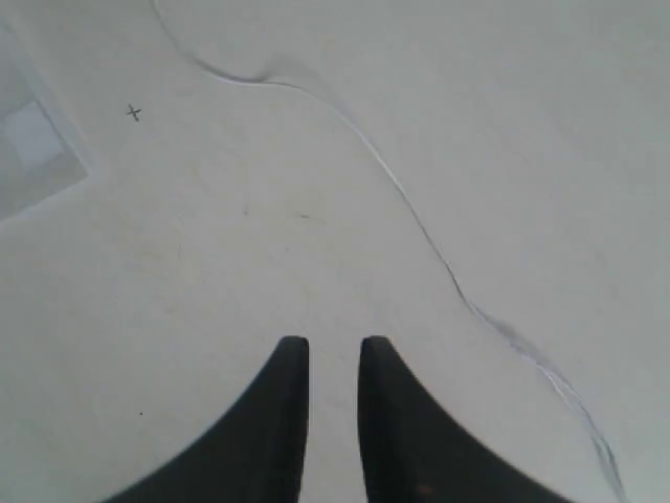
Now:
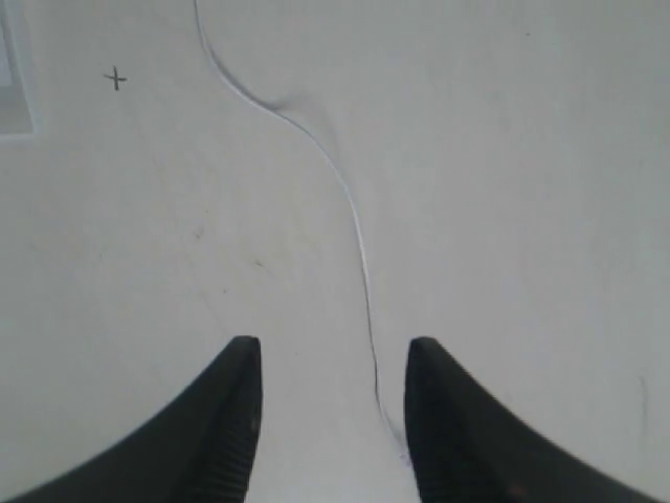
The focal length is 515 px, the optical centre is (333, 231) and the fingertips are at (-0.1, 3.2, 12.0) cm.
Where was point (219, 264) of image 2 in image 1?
[271, 229]
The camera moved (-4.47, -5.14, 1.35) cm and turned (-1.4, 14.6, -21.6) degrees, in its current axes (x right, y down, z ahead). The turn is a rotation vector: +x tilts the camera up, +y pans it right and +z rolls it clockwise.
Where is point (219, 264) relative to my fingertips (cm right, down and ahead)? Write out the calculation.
In image 1: (271, 229)
Lens distortion: small
With the camera's turn undone = (271, 229) rotated by (1.4, -14.6, 21.6) degrees = (142, 166)
Disparity in y = 166 − 264 = -98 px
Pixels from centre = 166 − 231 = -65 px
Depth = (focal length × move down − pixels from centre × move ahead) ÷ disparity = (515 × (-5.14) − (-65) × 1.35) ÷ (-98) = (-2647.1 − (-87.75)) ÷ (-98) = -2559.35 ÷ (-98) = 26.1 cm
Right of the camera = (x − centre x) × depth ÷ focal length = (219 − 333) × 26.1 ÷ 515 = -5.8 cm
Down from the camera = (y − centre y) × depth ÷ focal length = (264 − 231) × 26.1 ÷ 515 = 1.7 cm
Offset = (right, down, depth) − fingertips = (-5.8, 1.7, 26.1) − (-0.1, 3.2, 12.0) = (-5.7, -1.5, 14.1) cm
Between the fingers? no
